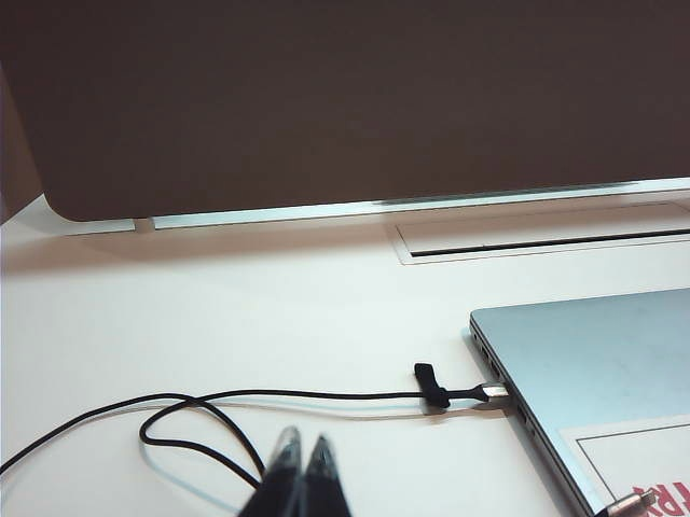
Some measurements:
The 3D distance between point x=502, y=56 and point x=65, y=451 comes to 0.56m.
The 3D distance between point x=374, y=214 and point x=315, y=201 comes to 0.08m.
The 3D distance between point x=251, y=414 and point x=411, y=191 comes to 0.39m.
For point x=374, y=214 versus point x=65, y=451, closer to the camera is point x=65, y=451.
